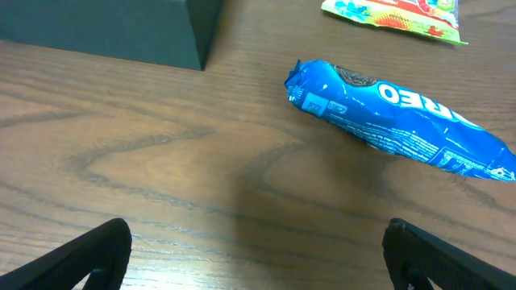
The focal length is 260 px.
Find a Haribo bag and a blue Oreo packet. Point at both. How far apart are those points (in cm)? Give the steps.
Haribo bag: pixel (396, 12), depth ≈ 25.4 cm
Blue Oreo packet: pixel (403, 117), depth ≈ 19.1 cm
Gap in the image plane ≈ 11.3 cm
Depth gap = 25.4 - 19.1 = 6.3 cm
Distance = √(gap in the image plane² + depth gap²) = √(11.3² + 6.3²) = 12.9 cm
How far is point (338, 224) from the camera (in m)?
0.198
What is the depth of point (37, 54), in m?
0.243
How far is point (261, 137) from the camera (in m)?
0.222
